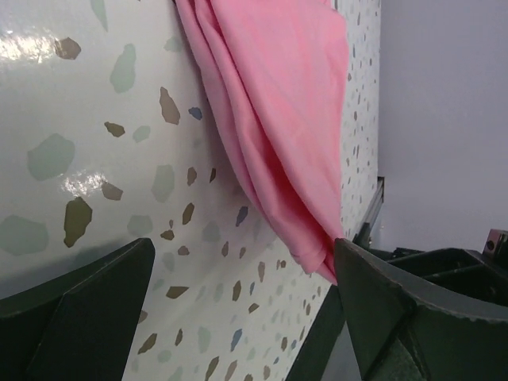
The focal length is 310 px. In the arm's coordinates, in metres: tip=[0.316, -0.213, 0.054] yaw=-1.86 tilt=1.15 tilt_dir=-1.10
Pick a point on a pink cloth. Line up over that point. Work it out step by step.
Pink cloth: pixel (271, 55)
Spot straight below the gripper: (167, 228)
Offset right in the image: about 0.074 m
Offset up in the image: about 0.105 m
Image right, in the arm's axes = (cos(yaw), sin(yaw)) = (cos(-1.86), sin(-1.86)) = (-0.285, -0.958)
Image up, in the arm's axes = (-sin(yaw), cos(yaw)) = (0.958, -0.285)
Move = offset right * image right + offset up * image up = 0.074 * (-0.285, -0.958) + 0.105 * (0.958, -0.285) = (0.080, -0.101) m
Goal = tip + move = (0.316, -0.213) + (0.080, -0.101) = (0.396, -0.314) m
Distance to move = sqrt(0.080^2 + (-0.101)^2) = 0.129 m
Lined up before the move (within 0.02 m)? 0.129 >= 0.02, so no
